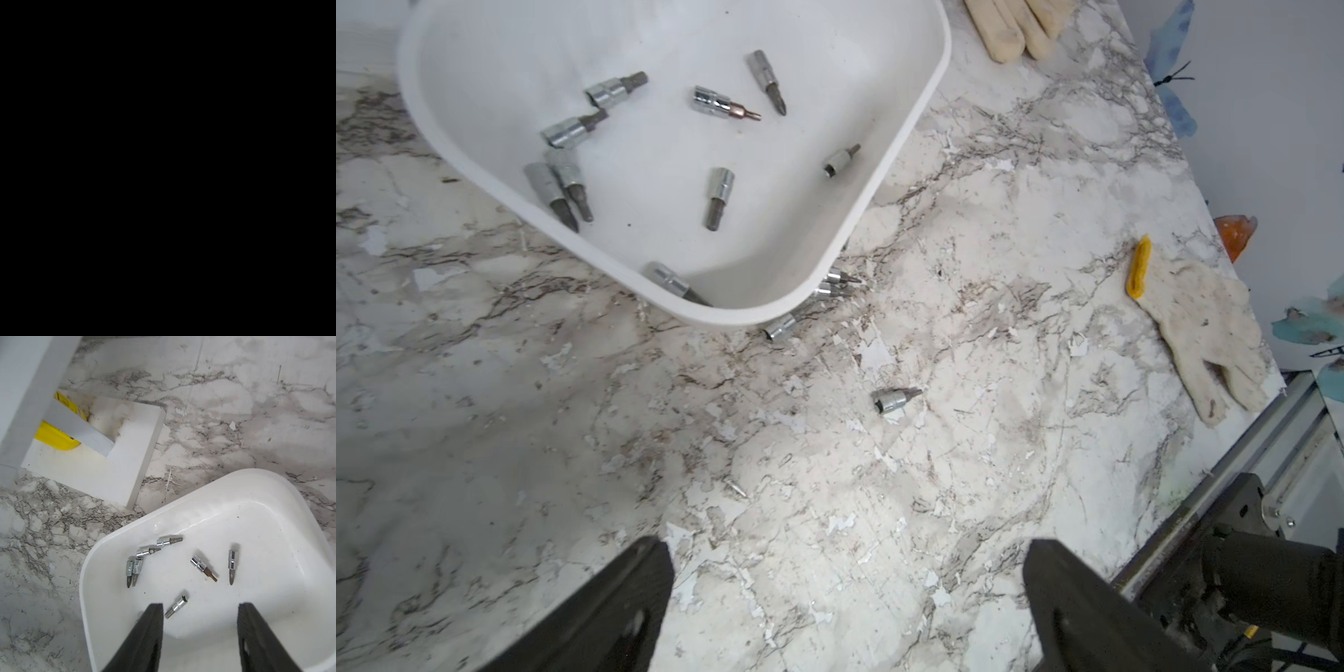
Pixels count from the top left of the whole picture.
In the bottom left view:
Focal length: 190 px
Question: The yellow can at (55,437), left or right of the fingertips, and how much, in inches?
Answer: left: 7.9

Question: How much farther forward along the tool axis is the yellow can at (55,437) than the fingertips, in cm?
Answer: 22.2

